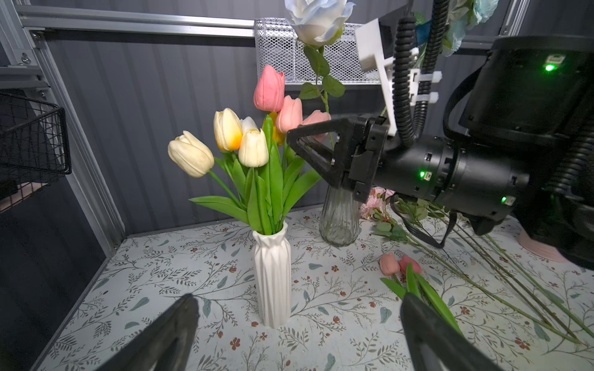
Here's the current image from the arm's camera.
<question>Cropping away the upper part of the picture bit by bit, which of the white vase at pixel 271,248 or the pale blue rose at pixel 318,18 is the last to remain?</question>
<answer>The white vase</answer>
<question>If you scatter-plot the objects' pixel coordinates on matplotlib's default y-up axes without inverting them, which of the pale blue rose at pixel 318,18 or the white vase is plotted higher?</question>
<answer>The white vase</answer>
